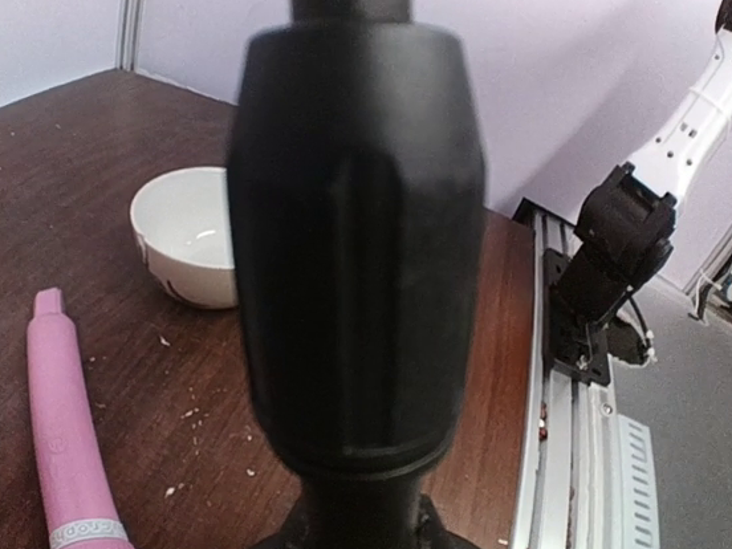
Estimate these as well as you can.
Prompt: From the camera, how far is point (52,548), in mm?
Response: 127 mm

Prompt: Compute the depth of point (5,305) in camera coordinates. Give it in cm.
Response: 24 cm

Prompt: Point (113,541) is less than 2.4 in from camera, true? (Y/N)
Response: N

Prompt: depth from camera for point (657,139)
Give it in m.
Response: 0.33 m

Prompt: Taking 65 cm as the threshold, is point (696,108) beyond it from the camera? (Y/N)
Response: N

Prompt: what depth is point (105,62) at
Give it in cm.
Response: 62 cm

